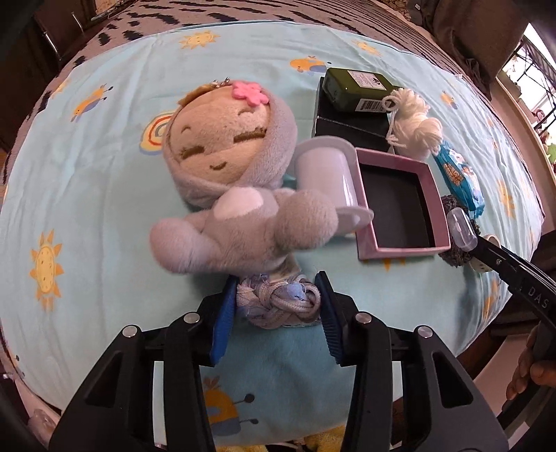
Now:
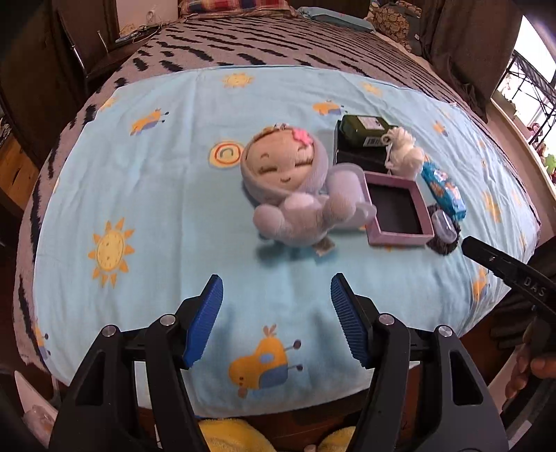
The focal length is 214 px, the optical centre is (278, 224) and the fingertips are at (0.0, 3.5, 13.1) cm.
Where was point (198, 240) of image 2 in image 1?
[120, 261]
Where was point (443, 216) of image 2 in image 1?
[462, 216]
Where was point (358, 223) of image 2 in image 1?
[344, 230]
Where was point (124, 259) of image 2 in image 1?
[56, 281]
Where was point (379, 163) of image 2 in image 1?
[378, 137]
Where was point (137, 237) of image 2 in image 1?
[64, 254]
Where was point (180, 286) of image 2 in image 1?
[104, 321]
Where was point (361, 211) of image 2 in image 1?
[349, 216]
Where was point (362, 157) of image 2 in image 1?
[354, 127]
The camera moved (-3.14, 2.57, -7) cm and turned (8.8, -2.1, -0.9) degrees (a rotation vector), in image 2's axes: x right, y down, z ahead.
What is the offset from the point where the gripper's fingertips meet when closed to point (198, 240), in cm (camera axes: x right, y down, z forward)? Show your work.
Match in image 1: (120, 261)
Lens distortion: too large to triangulate
Depth by eye ≈ 18.3 cm
Right of the camera ≈ -7.2 cm
Down from the camera ≈ 1.5 cm
From the fingertips = (right, down, depth) - fingertips = (-7.2, 1.5, 18.3) - (0.0, 3.5, 13.1) = (-7.2, -2.0, 5.2) cm
Between the fingers? no
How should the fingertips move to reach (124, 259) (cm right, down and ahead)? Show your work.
Match in image 1: (56, 281)
Lens distortion: too large to triangulate
Depth by eye ≈ 16.5 cm
Right of the camera ≈ -14.8 cm
Down from the camera ≈ 3.4 cm
From the fingertips = (right, down, depth) - fingertips = (-14.8, 3.4, 16.5) - (0.0, 3.5, 13.1) = (-14.8, -0.1, 3.4) cm
Between the fingers? no
